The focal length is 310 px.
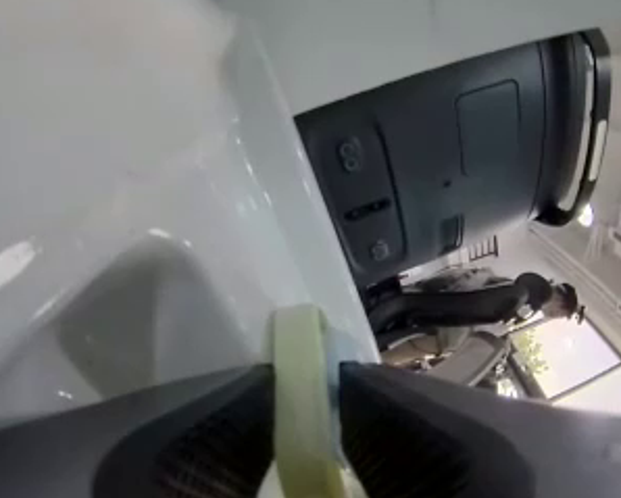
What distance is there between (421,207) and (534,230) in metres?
6.834

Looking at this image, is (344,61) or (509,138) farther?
(509,138)

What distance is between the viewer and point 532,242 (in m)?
5.818

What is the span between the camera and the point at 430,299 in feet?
3.831

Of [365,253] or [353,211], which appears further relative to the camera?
[365,253]

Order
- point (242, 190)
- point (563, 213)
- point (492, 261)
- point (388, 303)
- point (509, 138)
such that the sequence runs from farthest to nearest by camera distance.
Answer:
point (492, 261)
point (388, 303)
point (563, 213)
point (509, 138)
point (242, 190)

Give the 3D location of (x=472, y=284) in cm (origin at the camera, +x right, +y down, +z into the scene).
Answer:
(64.7, 15.1, 119.4)

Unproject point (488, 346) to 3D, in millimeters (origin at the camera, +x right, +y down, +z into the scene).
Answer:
(656, 372, 1071)

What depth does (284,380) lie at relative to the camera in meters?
0.100

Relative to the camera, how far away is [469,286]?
46.09 inches

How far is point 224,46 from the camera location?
12.5 cm

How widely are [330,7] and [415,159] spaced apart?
0.399m

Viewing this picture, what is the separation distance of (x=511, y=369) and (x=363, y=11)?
5.797 meters

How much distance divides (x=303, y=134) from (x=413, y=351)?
3.758 feet

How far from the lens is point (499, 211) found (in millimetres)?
613

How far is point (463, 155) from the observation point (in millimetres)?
509

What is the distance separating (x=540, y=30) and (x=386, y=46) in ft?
0.355

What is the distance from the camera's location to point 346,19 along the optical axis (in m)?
0.150

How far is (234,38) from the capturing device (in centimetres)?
12.9

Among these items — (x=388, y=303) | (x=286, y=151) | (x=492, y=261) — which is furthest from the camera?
(x=492, y=261)

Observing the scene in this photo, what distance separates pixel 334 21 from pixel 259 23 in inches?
1.69

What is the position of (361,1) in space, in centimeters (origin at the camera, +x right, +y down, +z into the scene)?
(3.0, -13.9, 14.5)

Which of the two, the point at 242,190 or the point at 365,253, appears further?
the point at 365,253
